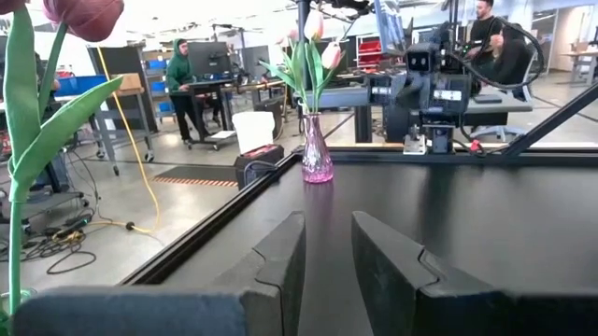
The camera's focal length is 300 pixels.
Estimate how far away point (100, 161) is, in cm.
409.8
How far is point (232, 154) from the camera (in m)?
3.97
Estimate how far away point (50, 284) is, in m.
1.74
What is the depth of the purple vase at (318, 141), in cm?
62.2
